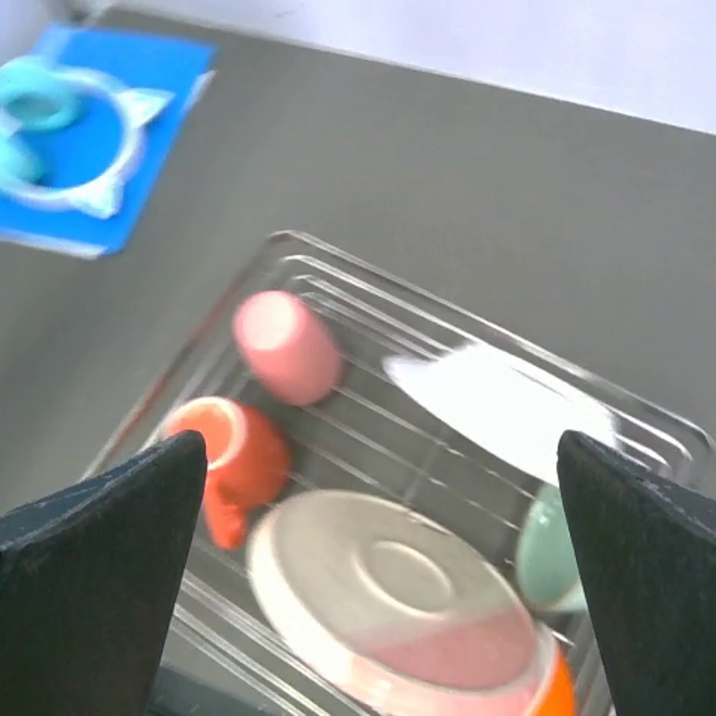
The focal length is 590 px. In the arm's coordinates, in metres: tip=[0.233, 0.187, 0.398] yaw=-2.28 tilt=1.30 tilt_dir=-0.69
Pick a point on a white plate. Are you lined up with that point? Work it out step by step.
White plate: pixel (500, 403)
Where the gripper would land if lowered straight down: (410, 558)
Offset right in the picture ≈ 0.059 m
Offset up in the picture ≈ 0.083 m
Picture right, in the arm's axes = (cos(yaw), sin(yaw)) = (cos(-2.28), sin(-2.28)) = (-0.651, -0.759)
Picture up, in the arm's axes = (-sin(yaw), cos(yaw)) = (0.759, -0.651)
Move = offset right × picture right + offset up × picture up = 0.059 × (-0.651, -0.759) + 0.083 × (0.759, -0.651) = (0.025, -0.099) m
Goal = tip + move = (0.233, 0.187) + (0.025, -0.099) = (0.258, 0.088) m
Length of the move = √(0.025² + (-0.099)²) = 0.102 m
Lined up (within 0.02 m)? 0.102 ≥ 0.02, so no
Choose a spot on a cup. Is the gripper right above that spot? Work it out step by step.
Cup: pixel (287, 346)
Where the gripper would land if lowered straight down: (410, 558)
Offset right in the picture ≈ -0.093 m
Offset up in the picture ≈ 0.152 m
Picture right, in the arm's axes = (cos(yaw), sin(yaw)) = (cos(-2.28), sin(-2.28)) = (-0.651, -0.759)
Picture up, in the arm's axes = (-sin(yaw), cos(yaw)) = (0.759, -0.651)
Move = offset right × picture right + offset up × picture up = -0.093 × (-0.651, -0.759) + 0.152 × (0.759, -0.651) = (0.176, -0.028) m
Goal = tip + move = (0.233, 0.187) + (0.176, -0.028) = (0.409, 0.159) m
Length of the move = √(0.176² + (-0.028)²) = 0.178 m
Lined up (within 0.02 m)? 0.178 ≥ 0.02, so no
